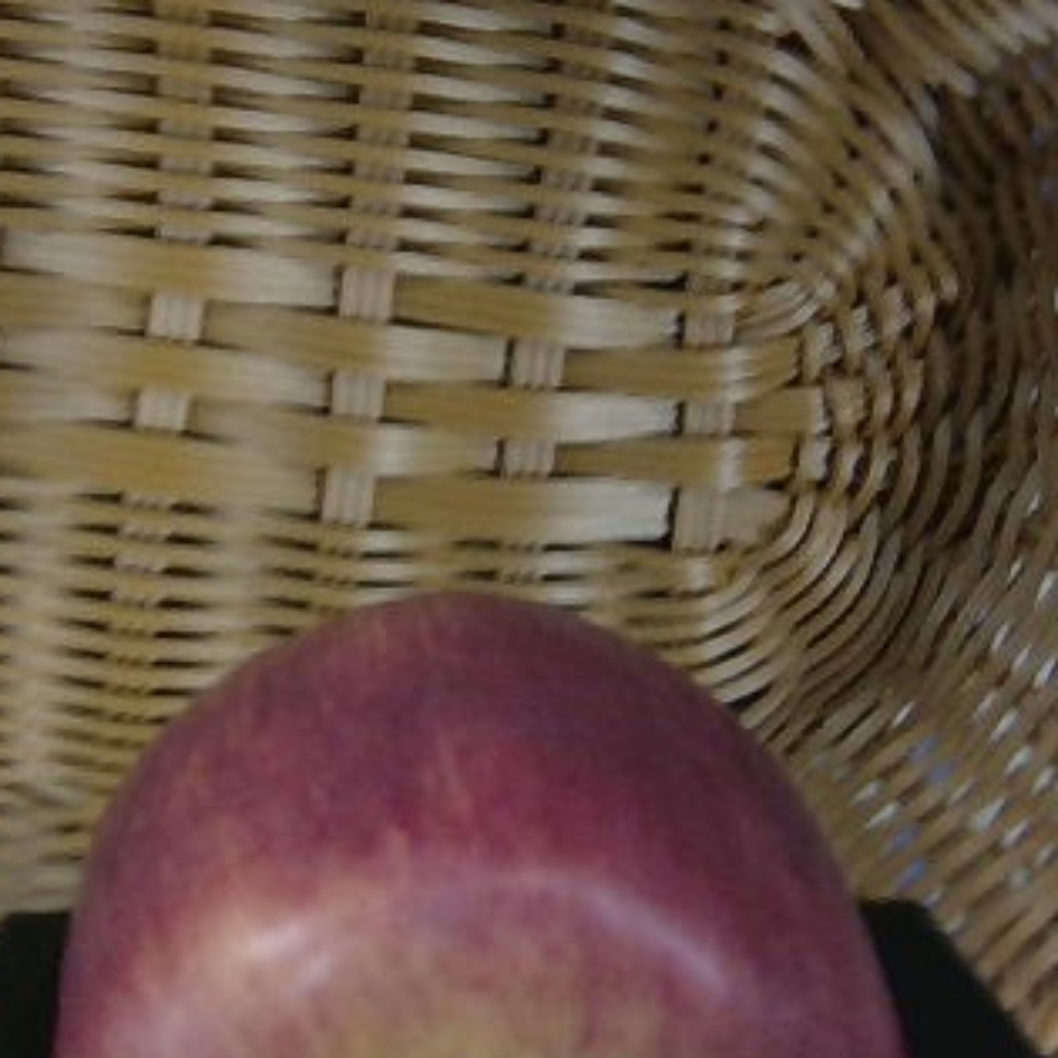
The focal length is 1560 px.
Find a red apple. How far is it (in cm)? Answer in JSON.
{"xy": [461, 918], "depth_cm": 11.2}
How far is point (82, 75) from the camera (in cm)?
24.8
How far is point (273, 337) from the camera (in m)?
0.262
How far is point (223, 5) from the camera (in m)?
0.247
